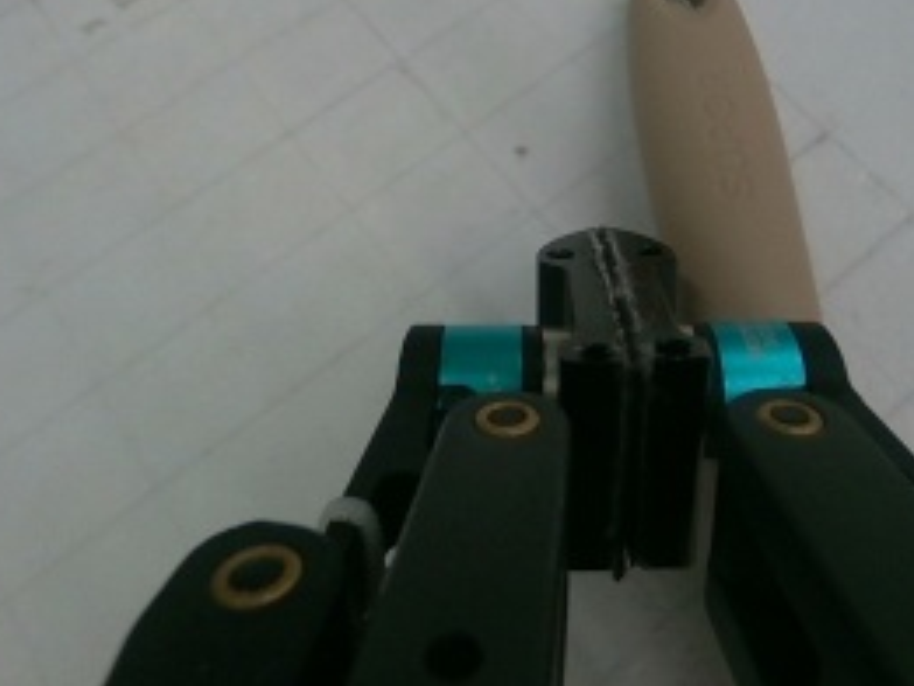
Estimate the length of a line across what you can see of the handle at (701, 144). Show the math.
Physical size: about 2.2 cm
Edge pixels: (644, 159), (777, 126)
Size in the image = sqrt((777 - 644)^2 + (159 - 126)^2) = 137 px
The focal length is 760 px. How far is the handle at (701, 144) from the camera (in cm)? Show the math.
Distance = focal length * physical size / size in the image = 760 * 2.2 / 137 = 12.2 cm
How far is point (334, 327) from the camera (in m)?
0.119
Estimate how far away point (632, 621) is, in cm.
10.0
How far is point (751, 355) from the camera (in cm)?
8.1
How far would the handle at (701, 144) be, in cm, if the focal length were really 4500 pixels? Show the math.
Distance = focal length * physical size / size in the image = 4500 * 2.2 / 137 = 72.3 cm
